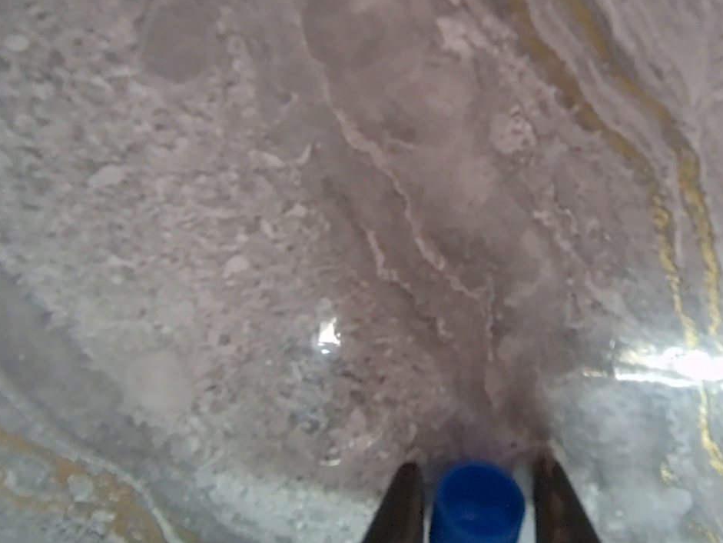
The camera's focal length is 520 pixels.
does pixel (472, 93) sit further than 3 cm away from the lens yes
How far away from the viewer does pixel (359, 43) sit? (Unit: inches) approximately 2.8 in
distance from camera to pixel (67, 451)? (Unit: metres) approximately 0.114 m
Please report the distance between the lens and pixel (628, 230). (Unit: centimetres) approximately 7.4 cm
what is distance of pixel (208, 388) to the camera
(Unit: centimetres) approximately 10.2 cm
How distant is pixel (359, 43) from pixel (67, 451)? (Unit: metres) approximately 0.089 m
